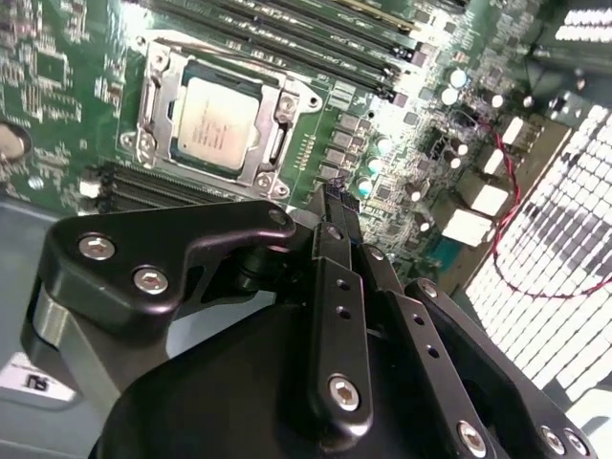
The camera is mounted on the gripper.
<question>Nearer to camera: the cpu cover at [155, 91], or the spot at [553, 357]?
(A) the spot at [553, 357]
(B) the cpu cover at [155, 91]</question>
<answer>A</answer>
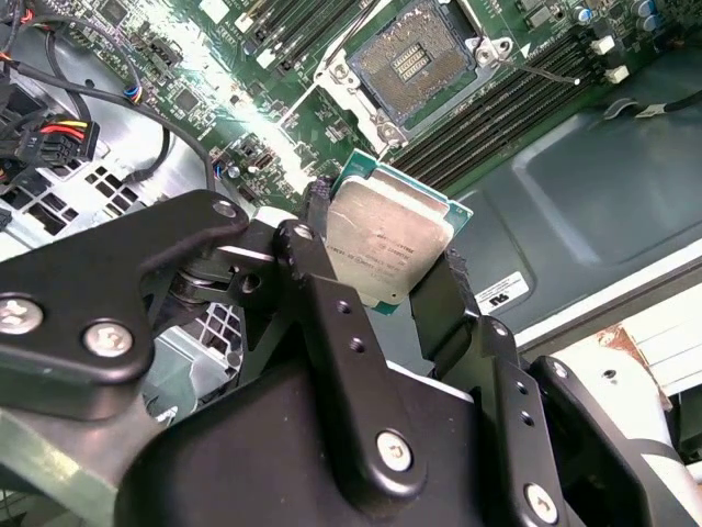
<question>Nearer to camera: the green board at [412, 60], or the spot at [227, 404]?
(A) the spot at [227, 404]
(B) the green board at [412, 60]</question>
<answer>A</answer>
